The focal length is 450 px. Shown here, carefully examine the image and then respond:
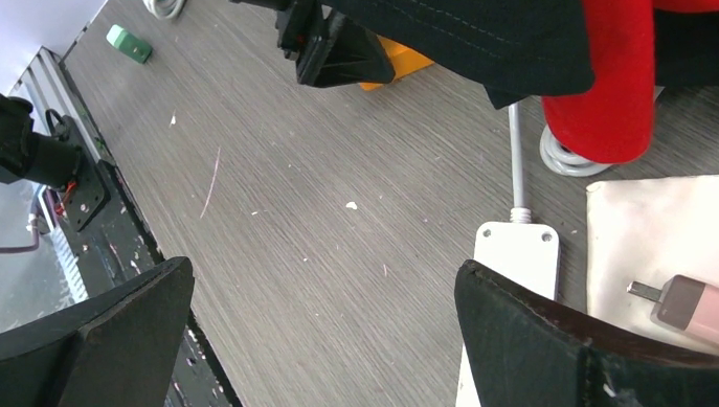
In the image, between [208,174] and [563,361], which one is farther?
[208,174]

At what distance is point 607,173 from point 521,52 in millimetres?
205

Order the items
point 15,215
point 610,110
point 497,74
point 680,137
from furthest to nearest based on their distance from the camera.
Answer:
point 15,215
point 680,137
point 610,110
point 497,74

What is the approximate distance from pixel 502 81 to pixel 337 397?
281 millimetres

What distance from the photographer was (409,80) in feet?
1.307

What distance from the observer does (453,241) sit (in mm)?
343

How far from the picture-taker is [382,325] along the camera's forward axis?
349 millimetres

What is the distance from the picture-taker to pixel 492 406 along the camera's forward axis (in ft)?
0.383

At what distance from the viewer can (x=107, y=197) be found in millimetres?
545

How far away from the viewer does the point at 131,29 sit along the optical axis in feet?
2.086

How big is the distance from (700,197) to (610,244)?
0.055 m

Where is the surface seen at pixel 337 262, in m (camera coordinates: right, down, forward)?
(-0.019, 0.050, 0.381)

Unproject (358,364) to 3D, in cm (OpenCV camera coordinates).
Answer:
(-0.1, 12.5, 34.9)

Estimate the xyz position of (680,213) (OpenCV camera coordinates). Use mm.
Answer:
(191, 6, 280)

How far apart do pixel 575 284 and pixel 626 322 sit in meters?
0.035

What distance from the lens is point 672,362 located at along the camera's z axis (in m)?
0.064

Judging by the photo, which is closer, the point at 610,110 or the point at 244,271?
the point at 610,110

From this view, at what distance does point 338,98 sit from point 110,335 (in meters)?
0.361

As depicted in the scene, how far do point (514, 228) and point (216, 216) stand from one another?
0.970 feet

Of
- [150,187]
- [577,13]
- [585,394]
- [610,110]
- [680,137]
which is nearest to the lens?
[585,394]

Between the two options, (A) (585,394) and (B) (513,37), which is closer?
(A) (585,394)

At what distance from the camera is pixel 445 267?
340mm

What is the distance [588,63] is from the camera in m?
0.146
